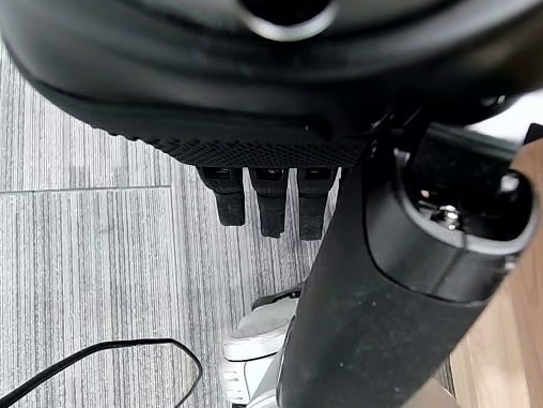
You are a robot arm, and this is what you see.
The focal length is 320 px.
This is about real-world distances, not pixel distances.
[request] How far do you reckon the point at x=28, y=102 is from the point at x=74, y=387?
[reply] 52.8 cm.
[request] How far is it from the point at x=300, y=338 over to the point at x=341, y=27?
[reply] 6.4 cm.
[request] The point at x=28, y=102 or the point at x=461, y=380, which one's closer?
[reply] The point at x=461, y=380.
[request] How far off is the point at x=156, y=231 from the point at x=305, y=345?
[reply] 59.5 cm.
